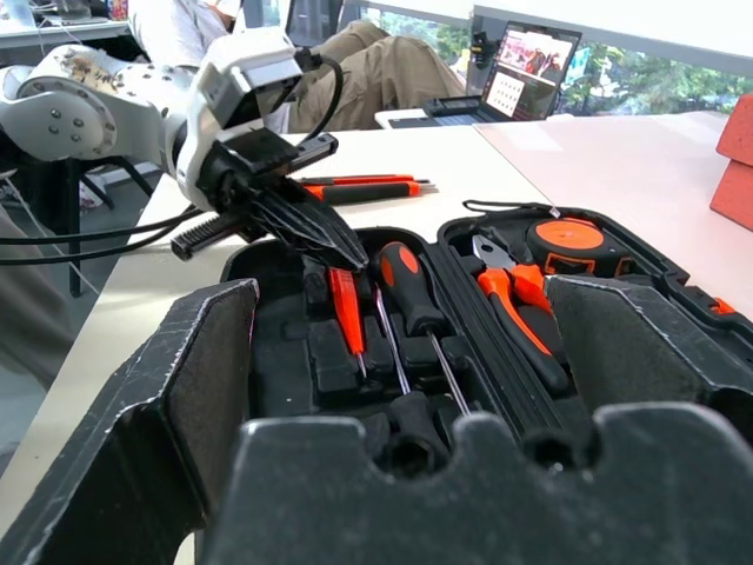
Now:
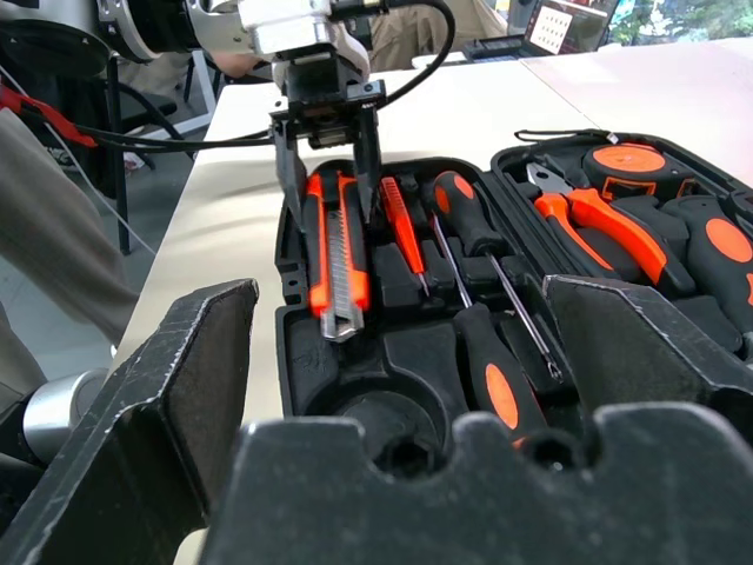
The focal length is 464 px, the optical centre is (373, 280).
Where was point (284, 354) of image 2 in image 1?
hidden
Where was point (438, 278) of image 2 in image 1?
[376, 361]
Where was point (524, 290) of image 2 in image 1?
[463, 374]
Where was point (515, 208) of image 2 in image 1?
[458, 284]
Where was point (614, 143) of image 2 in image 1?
[557, 217]
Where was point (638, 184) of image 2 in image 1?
[578, 261]
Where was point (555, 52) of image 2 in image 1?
[510, 114]
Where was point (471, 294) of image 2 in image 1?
[409, 378]
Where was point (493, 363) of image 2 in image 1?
hidden
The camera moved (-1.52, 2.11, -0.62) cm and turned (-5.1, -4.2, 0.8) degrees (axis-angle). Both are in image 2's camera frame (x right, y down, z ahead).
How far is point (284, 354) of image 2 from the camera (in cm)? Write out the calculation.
Same point in image 1: hidden, so can't triangulate
Estimated depth ~ 22.5 cm
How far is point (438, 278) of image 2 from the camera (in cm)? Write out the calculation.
Same point in image 1: (376, 361)
Lens distortion: small
Without the rotation = (376, 361) rotated by (5.1, 4.2, -0.8) degrees = (411, 319)
Disparity in y = 319 - 278 = 41 px
Pixels from centre = 319 - 280 = 39 px
Depth = (focal length * move down - pixels from centre * move ahead) / disparity = (464 * 2.11 - 39 * (-0.62)) / 41 = (979.04 - (-24.18)) / 41 = 1003.22 / 41 = 24.5 cm
